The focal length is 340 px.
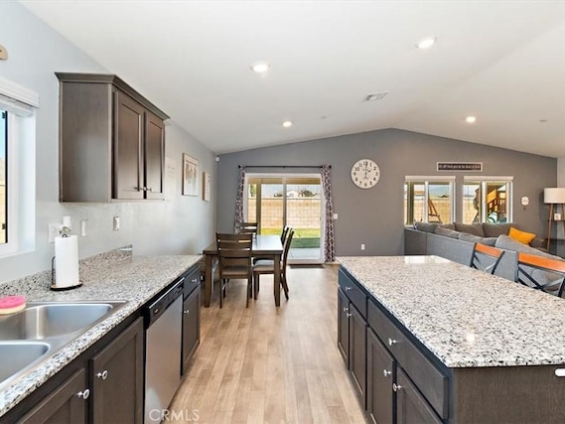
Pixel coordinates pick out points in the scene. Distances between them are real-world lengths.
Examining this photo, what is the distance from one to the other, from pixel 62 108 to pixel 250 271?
2795 mm

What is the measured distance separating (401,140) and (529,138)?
2486 millimetres

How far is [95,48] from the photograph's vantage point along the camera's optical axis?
2242 millimetres

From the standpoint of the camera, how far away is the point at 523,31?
3.11 m

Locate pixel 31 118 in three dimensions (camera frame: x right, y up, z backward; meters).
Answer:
(-1.35, 0.50, -1.84)

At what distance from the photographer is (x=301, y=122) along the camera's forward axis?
18.2 feet

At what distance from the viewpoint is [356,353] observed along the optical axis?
7.27ft

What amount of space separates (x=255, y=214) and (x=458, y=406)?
6766 mm

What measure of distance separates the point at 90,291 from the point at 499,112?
6.36 metres

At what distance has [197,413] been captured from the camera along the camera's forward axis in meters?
2.17

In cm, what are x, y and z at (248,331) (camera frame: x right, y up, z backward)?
(-35, -126, -354)

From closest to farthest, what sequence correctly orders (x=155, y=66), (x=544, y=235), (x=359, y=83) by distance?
(x=155, y=66) → (x=359, y=83) → (x=544, y=235)

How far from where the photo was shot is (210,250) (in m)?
4.40

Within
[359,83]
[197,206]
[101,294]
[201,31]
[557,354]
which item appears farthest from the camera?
[197,206]

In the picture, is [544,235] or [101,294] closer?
[101,294]

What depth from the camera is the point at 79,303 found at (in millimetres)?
1613

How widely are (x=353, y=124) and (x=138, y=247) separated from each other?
4.75 meters

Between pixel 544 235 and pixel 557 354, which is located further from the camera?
pixel 544 235

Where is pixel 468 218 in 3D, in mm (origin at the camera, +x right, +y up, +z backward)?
(4365, -163, -7756)

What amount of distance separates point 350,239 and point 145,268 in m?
5.67

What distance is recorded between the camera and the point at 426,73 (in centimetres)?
396

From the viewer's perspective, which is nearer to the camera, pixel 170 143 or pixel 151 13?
pixel 151 13

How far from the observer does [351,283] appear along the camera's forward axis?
95.3 inches
